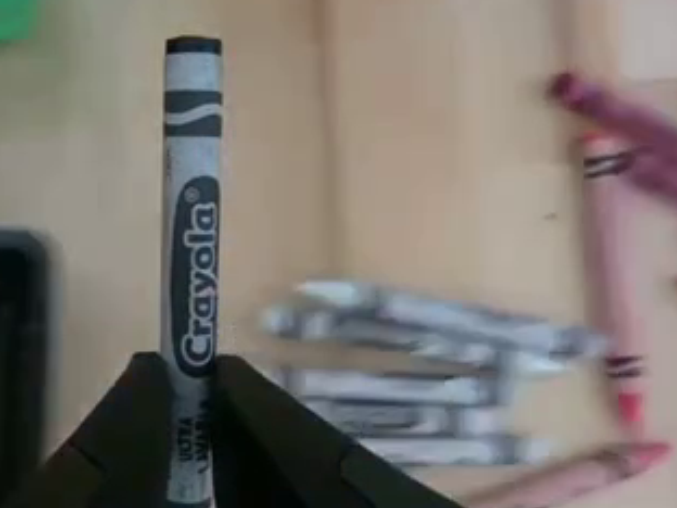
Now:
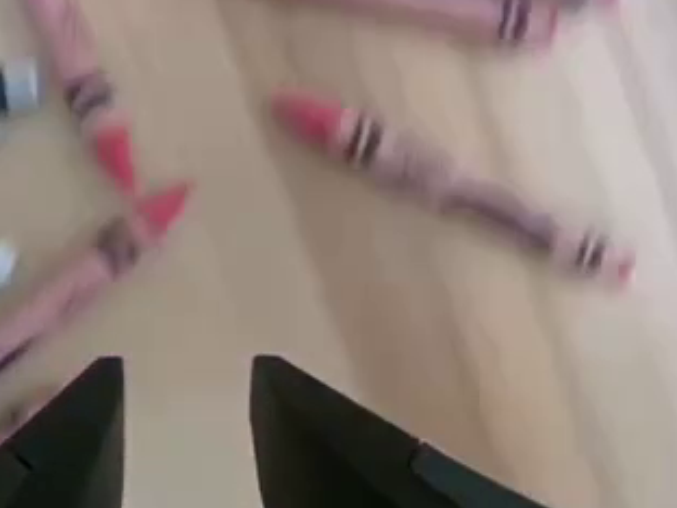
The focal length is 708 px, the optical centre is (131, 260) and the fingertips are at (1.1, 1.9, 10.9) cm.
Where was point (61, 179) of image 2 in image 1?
[588, 410]
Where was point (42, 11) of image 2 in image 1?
[618, 310]
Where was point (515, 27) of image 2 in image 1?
out of view
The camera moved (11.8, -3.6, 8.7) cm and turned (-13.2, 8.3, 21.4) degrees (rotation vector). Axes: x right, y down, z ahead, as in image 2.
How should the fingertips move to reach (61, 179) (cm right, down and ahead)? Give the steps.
In image 1: (588, 410)
Lens distortion: small
Without the rotation = (588, 410) rotated by (13.2, -8.3, -21.4) degrees = (449, 98)
Shift in x = 449 − 61 = 388 px
Pixels from centre = 449 − 131 = 318 px
Depth = (focal length × move right − pixels from centre × move ahead) ÷ shift = (708 × 11.8 − 318 × 8.7) ÷ 388 = (8354.4 − 2766.6) ÷ 388 = 5587.8 ÷ 388 = 14.4 cm
Right of the camera = (x − centre x) × depth ÷ focal length = (61 − 131) × 14.4 ÷ 708 = -1.4 cm
Down from the camera = (y − centre y) × depth ÷ focal length = (179 − 260) × 14.4 ÷ 708 = -1.6 cm
From the fingertips = (right, down, depth) − fingertips = (-1.4, -1.6, 14.4) − (1.1, 1.9, 10.9) = (-2.5, -3.5, 3.5) cm
Between the fingers? no
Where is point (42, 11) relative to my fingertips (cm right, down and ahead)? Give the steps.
In image 1: (618, 310)
Lens distortion: small
Without the rotation = (618, 310) rotated by (13.2, -8.3, -21.4) degrees = (452, -4)
Shift in x = 452 − 42 = 410 px
Pixels from centre = 452 − 131 = 321 px
Depth = (focal length × move right − pixels from centre × move ahead) ÷ shift = (708 × 11.8 − 321 × 8.7) ÷ 410 = (8354.4 − 2792.7) ÷ 410 = 5561.7 ÷ 410 = 13.6 cm
Right of the camera = (x − centre x) × depth ÷ focal length = (42 − 131) × 13.6 ÷ 708 = -1.7 cm
Down from the camera = (y − centre y) × depth ÷ focal length = (11 − 260) × 13.6 ÷ 708 = -4.8 cm
From the fingertips = (right, down, depth) − fingertips = (-1.7, -4.8, 13.6) − (1.1, 1.9, 10.9) = (-2.8, -6.7, 2.7) cm
Between the fingers? no
